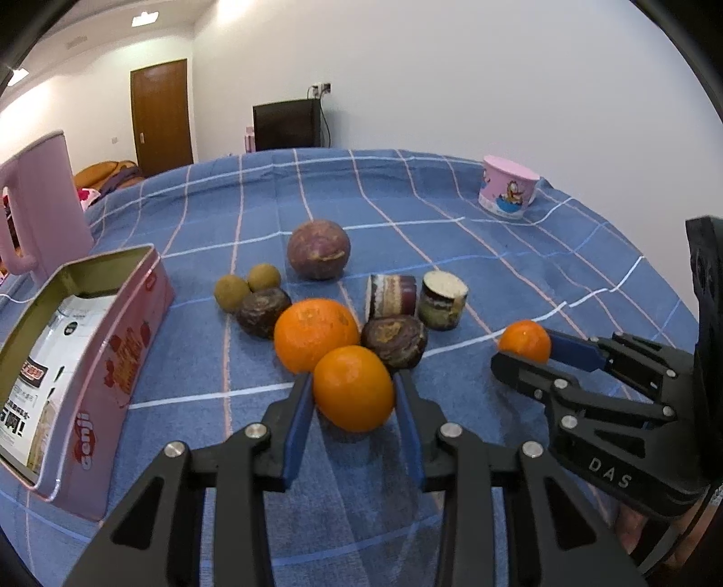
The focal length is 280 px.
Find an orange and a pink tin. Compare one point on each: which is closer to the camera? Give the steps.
Orange: at (352, 382), depth ≈ 10.7 cm
Pink tin: at (508, 190), depth ≈ 35.2 cm
Compare the depths: 10.7 < 35.2
Answer: orange
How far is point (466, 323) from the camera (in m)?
0.19
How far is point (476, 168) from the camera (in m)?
0.44
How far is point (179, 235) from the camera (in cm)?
28.7
